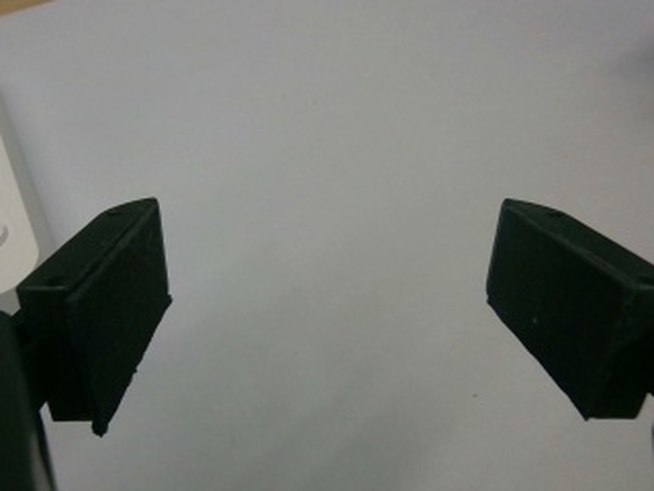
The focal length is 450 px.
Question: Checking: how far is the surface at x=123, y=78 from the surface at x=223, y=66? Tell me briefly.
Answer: Estimated: 6.8cm.

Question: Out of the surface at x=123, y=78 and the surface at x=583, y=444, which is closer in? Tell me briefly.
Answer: The surface at x=583, y=444.

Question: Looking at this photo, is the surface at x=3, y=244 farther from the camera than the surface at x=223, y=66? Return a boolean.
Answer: False

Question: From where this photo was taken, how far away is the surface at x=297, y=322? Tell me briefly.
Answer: 20.0cm from the camera.

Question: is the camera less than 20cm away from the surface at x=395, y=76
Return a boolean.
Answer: False

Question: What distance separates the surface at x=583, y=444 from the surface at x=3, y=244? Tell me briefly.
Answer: Close to 24.3cm.

